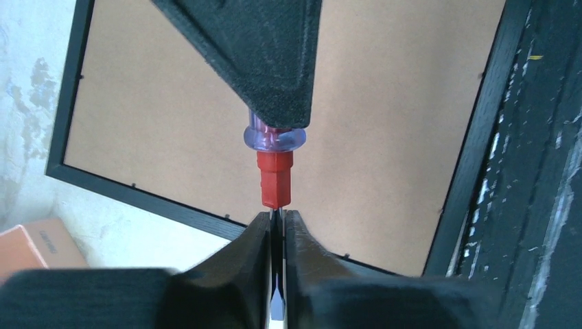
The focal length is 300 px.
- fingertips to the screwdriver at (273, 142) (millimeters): 61
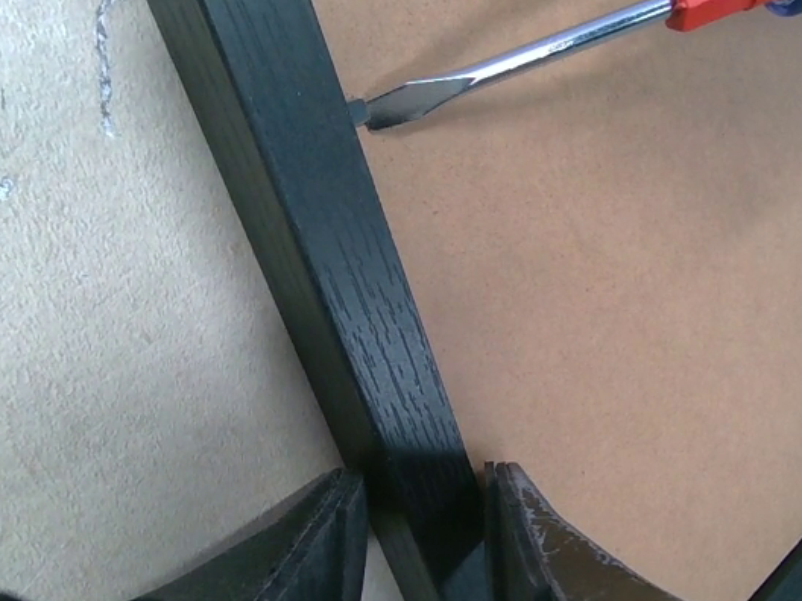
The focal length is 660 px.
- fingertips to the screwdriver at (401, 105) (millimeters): 80
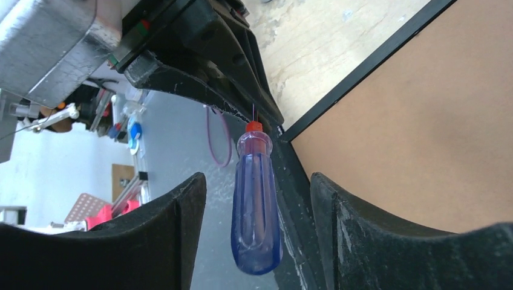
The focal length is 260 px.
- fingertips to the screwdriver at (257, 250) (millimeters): 53
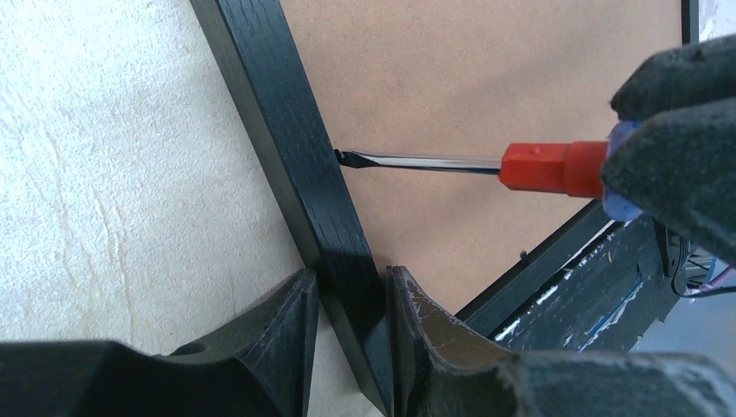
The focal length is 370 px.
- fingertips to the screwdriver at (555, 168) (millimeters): 89
